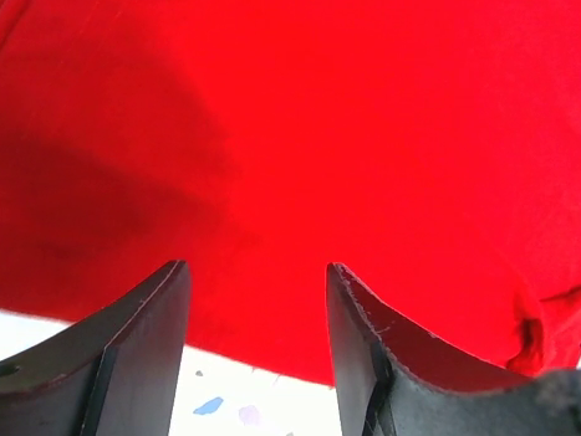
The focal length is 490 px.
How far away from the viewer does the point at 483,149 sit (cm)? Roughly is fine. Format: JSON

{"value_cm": 28}

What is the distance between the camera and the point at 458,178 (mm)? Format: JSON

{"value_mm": 275}

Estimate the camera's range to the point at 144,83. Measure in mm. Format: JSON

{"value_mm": 150}

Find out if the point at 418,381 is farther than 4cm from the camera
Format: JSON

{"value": true}

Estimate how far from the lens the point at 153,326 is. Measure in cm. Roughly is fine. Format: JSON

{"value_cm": 10}

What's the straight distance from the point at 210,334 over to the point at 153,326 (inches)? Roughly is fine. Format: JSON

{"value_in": 4}

